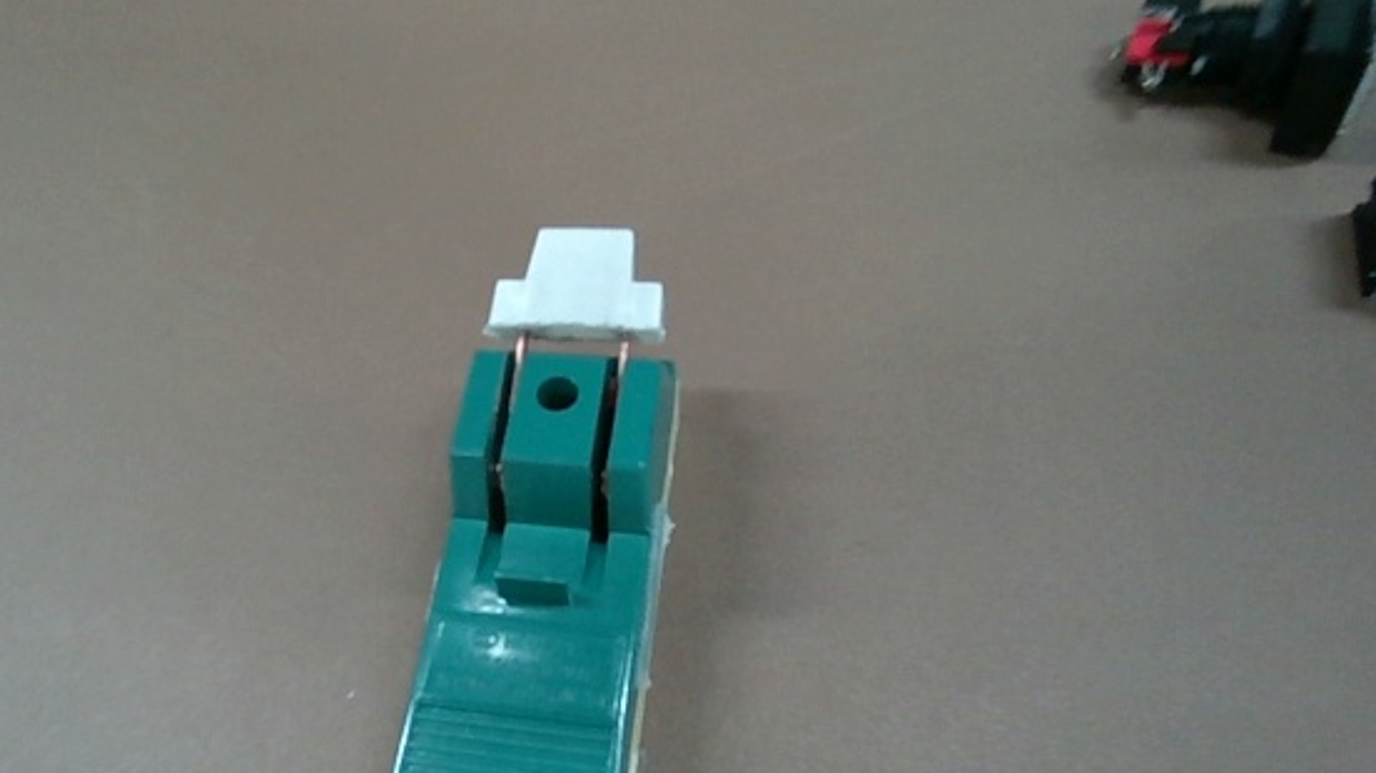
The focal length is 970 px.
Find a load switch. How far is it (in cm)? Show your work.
Position in the image: (542, 627)
Edge pixels: (445, 550), (660, 581)
Apparent size = sqrt((660 - 445)**2 + (581 - 550)**2) = 217 px
Real size ~ 4.5 cm
Depth = focal length * real size / apparent size = 970 * 4.5 / 217 = 20.1 cm
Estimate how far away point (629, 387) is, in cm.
19.9
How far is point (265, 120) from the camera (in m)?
0.324
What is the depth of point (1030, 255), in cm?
26.8
